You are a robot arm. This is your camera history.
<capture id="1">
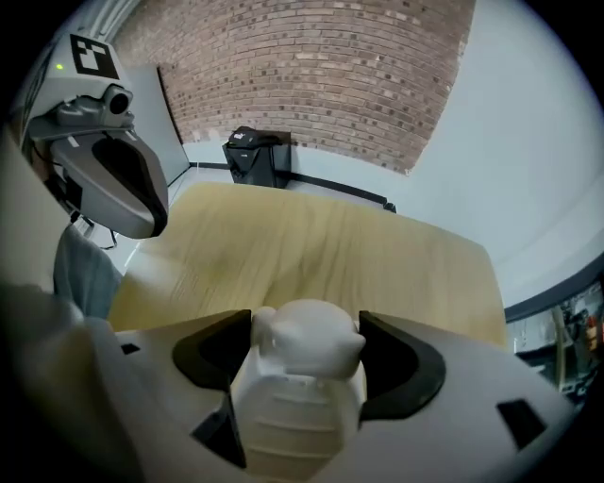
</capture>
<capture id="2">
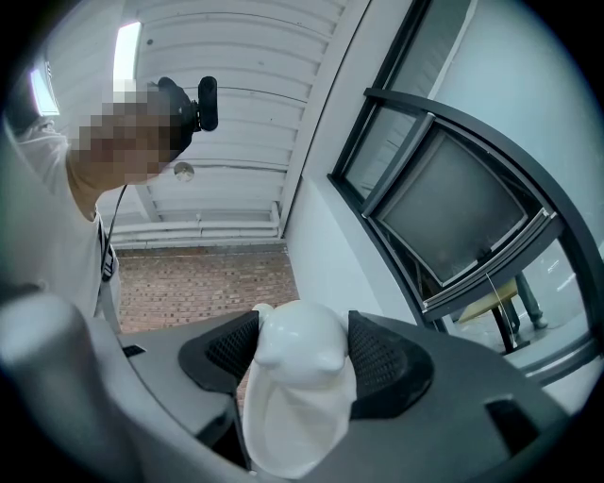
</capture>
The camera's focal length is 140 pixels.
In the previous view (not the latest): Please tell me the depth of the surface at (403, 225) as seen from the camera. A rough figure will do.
Its depth is about 19 centimeters.
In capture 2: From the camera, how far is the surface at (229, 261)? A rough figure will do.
Maybe 179 centimeters.
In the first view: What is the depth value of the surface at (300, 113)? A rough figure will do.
Roughly 93 centimeters from the viewpoint.
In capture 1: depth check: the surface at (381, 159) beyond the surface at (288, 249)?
Yes
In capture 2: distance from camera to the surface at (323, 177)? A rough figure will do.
The surface at (323, 177) sits about 150 centimeters away.
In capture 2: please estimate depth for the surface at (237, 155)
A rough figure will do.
The depth is 137 centimeters.
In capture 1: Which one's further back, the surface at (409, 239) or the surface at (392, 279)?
The surface at (409, 239).
